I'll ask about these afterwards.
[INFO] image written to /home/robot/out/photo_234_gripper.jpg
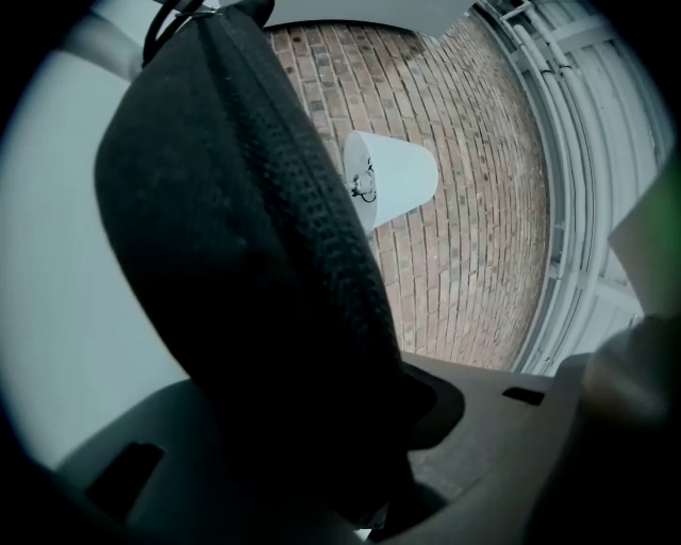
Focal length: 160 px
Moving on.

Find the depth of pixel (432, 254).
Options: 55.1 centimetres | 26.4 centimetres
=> 55.1 centimetres
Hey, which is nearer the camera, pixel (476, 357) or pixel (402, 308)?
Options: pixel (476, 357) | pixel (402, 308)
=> pixel (402, 308)
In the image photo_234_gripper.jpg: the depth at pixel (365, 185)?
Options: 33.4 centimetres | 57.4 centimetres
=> 33.4 centimetres
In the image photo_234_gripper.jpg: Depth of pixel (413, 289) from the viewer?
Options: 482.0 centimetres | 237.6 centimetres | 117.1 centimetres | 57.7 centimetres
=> 57.7 centimetres
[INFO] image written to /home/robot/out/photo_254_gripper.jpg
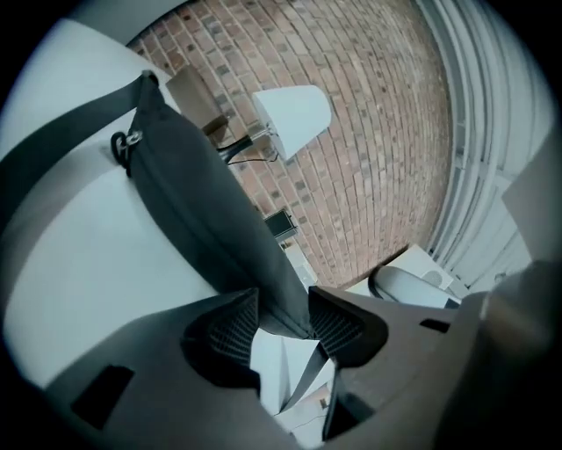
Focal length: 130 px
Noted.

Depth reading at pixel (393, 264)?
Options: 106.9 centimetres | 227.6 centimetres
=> 106.9 centimetres
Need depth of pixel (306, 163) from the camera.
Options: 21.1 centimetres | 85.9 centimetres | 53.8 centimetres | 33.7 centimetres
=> 53.8 centimetres
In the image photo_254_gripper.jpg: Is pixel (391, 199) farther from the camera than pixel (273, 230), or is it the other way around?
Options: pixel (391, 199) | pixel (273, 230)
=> pixel (391, 199)
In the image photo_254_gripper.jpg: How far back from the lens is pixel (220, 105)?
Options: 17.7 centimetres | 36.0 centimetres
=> 36.0 centimetres
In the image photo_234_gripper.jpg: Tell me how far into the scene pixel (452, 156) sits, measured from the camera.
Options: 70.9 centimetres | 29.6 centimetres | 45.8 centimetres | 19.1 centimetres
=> 45.8 centimetres
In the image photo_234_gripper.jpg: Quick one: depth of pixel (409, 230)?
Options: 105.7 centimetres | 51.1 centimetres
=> 51.1 centimetres
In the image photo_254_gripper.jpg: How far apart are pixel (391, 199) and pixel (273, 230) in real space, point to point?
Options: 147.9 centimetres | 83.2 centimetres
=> 83.2 centimetres
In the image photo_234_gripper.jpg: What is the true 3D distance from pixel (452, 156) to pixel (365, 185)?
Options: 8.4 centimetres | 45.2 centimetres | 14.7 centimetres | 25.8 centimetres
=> 45.2 centimetres
